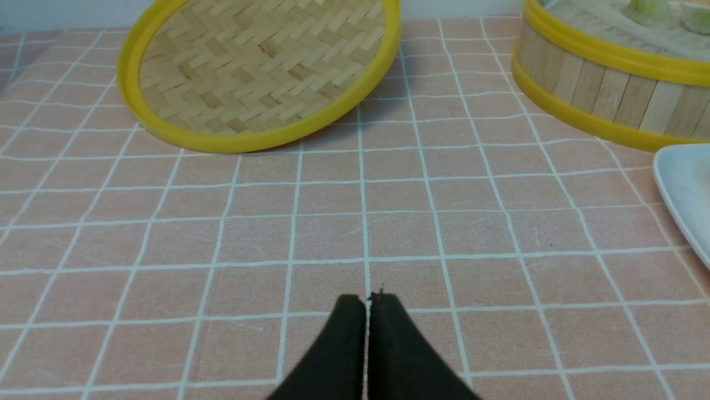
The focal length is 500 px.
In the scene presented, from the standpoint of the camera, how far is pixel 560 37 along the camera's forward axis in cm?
39.4

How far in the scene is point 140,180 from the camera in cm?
37.2

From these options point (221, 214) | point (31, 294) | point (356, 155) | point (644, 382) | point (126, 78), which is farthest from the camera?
point (126, 78)

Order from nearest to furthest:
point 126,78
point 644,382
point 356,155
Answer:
point 644,382
point 356,155
point 126,78

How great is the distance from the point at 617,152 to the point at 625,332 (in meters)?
0.17

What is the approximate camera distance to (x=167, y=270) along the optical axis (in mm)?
306

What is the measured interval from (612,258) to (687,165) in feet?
0.33

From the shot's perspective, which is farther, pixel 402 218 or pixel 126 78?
pixel 126 78

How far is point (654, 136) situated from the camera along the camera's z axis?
0.38m

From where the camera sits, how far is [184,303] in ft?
0.94

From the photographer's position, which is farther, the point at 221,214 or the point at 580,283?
the point at 221,214

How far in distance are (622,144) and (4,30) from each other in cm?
65.5

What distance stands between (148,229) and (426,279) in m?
0.18

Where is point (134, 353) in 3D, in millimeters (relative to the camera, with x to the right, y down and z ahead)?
(-116, 77, 264)

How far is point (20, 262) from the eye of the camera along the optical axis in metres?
0.31

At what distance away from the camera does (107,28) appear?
57.9cm

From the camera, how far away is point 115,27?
0.58 meters

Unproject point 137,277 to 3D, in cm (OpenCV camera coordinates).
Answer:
(-13.2, 4.3, 30.2)

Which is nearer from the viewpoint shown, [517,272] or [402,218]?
[517,272]

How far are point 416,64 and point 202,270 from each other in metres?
0.31

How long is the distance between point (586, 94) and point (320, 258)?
0.814 feet

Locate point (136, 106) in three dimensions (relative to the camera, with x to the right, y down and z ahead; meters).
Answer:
(-0.186, -0.084, 0.424)

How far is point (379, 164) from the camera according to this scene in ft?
1.26
